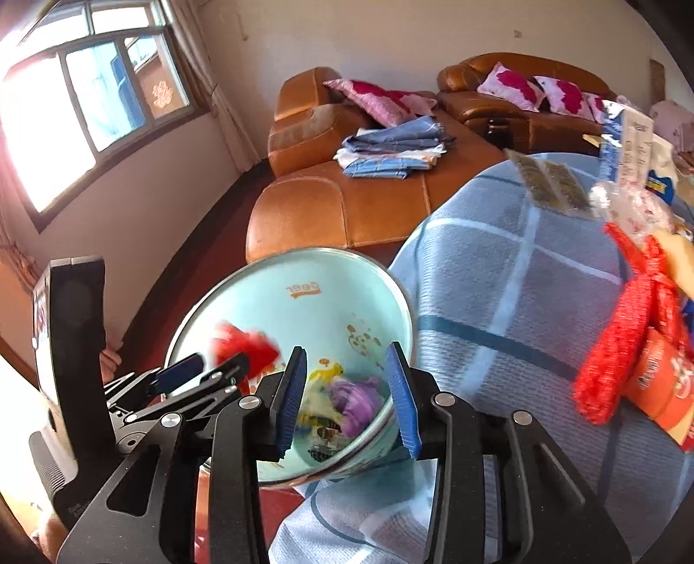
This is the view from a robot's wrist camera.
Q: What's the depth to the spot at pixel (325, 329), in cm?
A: around 33.6 cm
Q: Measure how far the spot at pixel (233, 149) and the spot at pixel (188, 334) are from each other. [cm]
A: around 248.9 cm
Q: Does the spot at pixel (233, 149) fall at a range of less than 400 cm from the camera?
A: yes
